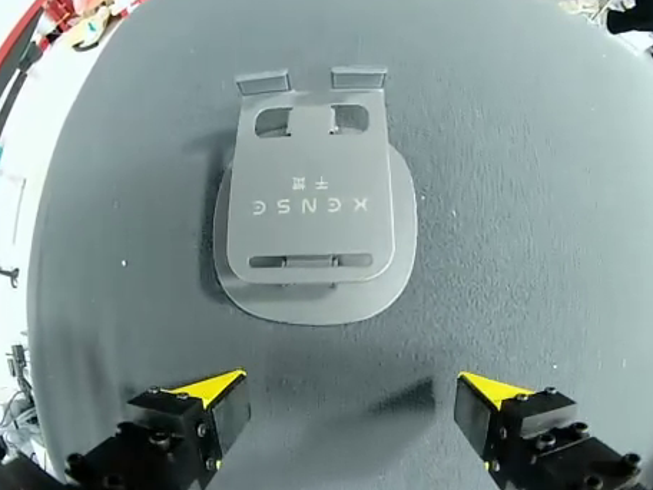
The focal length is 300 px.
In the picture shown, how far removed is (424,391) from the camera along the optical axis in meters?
0.108

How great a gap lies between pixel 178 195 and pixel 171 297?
1.81 inches

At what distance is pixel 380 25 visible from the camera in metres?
0.140

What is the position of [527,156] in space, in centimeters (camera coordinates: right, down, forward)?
(9.9, -4.7, 12.2)

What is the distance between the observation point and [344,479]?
10.3 centimetres

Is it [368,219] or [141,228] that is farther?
[141,228]

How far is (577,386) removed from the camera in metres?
0.101

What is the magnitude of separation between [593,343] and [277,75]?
19.3cm

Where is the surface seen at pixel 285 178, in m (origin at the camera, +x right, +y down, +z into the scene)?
(-0.015, -0.024, 0.107)

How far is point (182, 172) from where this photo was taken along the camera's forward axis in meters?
0.129

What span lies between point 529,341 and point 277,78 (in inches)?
6.00

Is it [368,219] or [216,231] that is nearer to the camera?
[368,219]

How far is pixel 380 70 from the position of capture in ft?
0.320

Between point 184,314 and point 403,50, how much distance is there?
0.555 feet

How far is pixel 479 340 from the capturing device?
0.110 metres

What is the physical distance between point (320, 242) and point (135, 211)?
98 mm

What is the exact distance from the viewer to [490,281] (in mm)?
114

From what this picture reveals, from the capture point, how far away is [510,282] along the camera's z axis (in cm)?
11.3

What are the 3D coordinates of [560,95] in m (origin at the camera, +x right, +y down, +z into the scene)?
(0.141, -0.098, 0.128)

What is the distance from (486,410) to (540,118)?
0.151 metres
